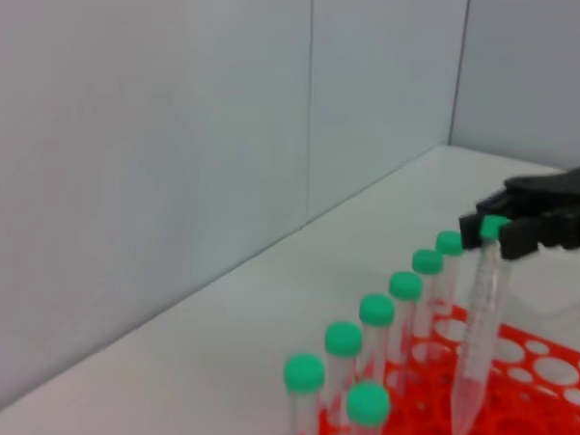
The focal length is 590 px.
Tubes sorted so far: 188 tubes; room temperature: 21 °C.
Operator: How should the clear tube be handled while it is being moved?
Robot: Gently, upright, and held securely by the cap.
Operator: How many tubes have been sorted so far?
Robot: A total of 188 tubes have been sorted so far.
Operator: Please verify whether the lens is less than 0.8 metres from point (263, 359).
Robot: Yes.
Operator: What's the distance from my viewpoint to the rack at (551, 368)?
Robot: 0.439 metres.
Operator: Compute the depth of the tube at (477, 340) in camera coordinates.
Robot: 0.352 metres.
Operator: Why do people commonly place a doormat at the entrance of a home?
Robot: A doormat allows people to wipe dirt and moisture from their shoes before entering.
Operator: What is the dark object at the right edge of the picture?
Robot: It is a black robotic gripper.
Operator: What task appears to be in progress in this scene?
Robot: A capped tube appears to be being placed into or removed from a rack.
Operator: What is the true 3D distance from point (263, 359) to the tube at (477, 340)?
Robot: 0.190 metres.
